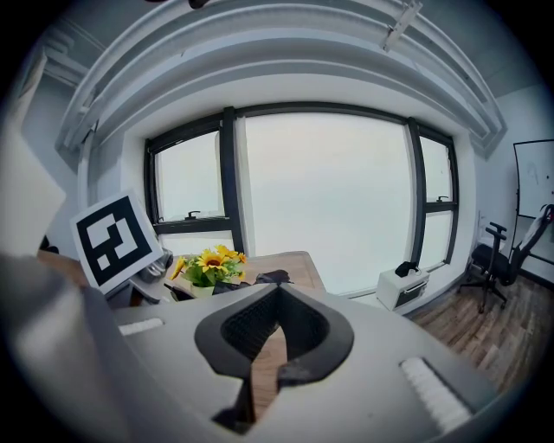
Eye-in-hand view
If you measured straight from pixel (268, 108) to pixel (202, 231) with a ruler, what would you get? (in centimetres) 108.7 centimeters
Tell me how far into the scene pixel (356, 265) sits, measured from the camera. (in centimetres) 101.7 centimeters
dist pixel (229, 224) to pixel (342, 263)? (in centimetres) 96.8 centimeters
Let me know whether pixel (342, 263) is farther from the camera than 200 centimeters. nope
